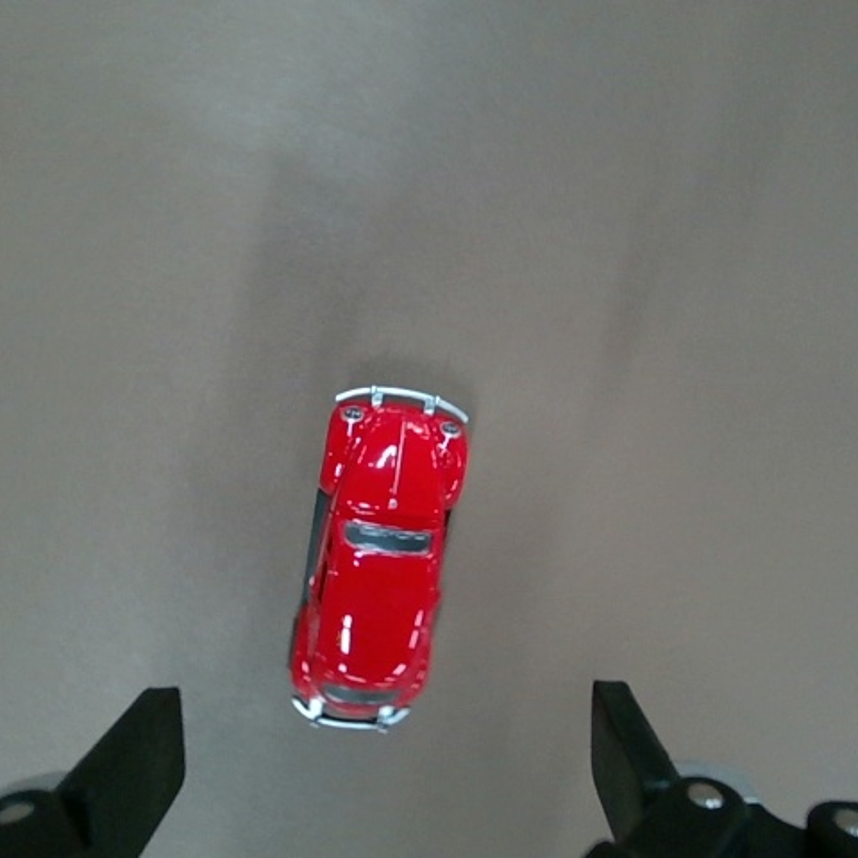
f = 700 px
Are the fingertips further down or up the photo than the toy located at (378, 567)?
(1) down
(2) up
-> (1)
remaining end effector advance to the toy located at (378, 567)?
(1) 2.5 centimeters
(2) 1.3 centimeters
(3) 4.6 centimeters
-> (3)
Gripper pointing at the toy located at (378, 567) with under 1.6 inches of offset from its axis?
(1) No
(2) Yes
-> (2)
